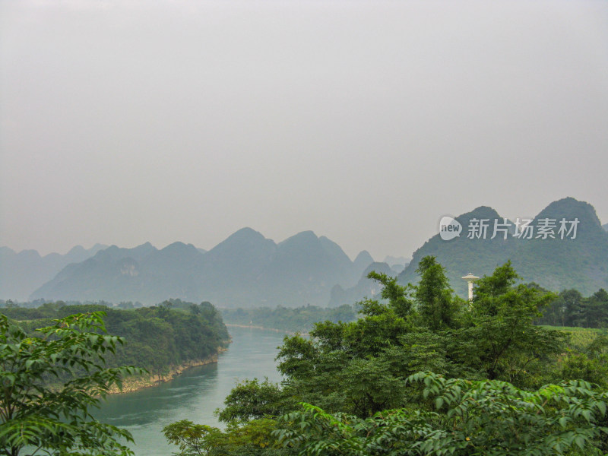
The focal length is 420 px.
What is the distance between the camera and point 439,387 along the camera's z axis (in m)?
2.30

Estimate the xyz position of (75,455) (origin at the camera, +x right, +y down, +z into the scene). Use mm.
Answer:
(-1143, 1139, 2084)

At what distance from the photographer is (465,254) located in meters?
70.6

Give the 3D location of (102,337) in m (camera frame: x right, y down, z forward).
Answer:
(-1.10, 0.60, 2.28)

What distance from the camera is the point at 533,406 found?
2131 mm

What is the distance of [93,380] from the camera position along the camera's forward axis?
2463 mm

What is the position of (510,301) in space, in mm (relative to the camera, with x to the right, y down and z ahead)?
(5401, 1920, 10898)

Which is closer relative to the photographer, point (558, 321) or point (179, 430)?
point (179, 430)

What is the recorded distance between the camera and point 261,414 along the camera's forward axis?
40.9 feet

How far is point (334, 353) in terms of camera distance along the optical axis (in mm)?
11523

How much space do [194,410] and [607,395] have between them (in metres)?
24.0

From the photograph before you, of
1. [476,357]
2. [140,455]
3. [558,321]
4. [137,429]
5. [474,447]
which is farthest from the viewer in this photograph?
[558,321]

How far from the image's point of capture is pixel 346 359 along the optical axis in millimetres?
11703

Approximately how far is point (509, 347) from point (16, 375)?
965cm

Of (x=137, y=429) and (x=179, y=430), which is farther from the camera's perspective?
(x=137, y=429)

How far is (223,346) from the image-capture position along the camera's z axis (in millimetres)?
53031

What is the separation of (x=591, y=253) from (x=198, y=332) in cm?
5948

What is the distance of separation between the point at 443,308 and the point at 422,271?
4.48 ft

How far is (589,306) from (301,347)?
2548 cm

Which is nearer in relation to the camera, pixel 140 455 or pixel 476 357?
pixel 476 357

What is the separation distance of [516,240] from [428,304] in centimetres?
6837

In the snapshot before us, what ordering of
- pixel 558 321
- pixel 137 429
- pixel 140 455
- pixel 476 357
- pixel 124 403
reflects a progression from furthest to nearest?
pixel 558 321
pixel 124 403
pixel 137 429
pixel 140 455
pixel 476 357

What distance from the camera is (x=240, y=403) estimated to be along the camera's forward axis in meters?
12.7
